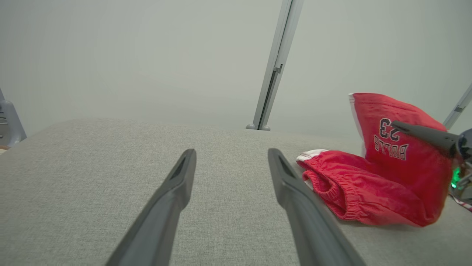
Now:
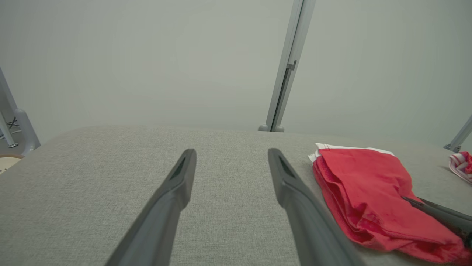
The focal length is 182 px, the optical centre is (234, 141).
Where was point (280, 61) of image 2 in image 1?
[267, 64]
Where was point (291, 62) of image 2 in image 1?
[278, 66]
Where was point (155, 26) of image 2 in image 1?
[148, 24]
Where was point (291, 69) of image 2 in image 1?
[277, 72]
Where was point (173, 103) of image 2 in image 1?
[163, 100]
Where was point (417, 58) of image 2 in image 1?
[394, 66]
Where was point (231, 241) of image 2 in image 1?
[210, 219]
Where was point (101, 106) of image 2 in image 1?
[91, 100]
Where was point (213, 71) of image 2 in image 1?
[203, 70]
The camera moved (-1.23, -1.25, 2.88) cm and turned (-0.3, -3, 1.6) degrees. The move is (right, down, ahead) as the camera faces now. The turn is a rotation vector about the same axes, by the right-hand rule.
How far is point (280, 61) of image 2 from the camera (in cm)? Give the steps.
Same point in image 1: (267, 64)
Lens distortion: small
With the camera's turn undone = (267, 64) rotated by (0.3, 3, -1.6) degrees = (275, 61)
Disparity in x = 275 - 280 = -5 px, too small to triangulate
Estimated depth ~ 66.6 cm
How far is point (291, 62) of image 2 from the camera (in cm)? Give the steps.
Same point in image 1: (278, 66)
Lens distortion: small
With the camera's turn undone = (278, 66) rotated by (0.3, 3, -1.6) degrees = (286, 62)
Disparity in x = 286 - 291 = -5 px, too small to triangulate
Estimated depth ~ 67.3 cm
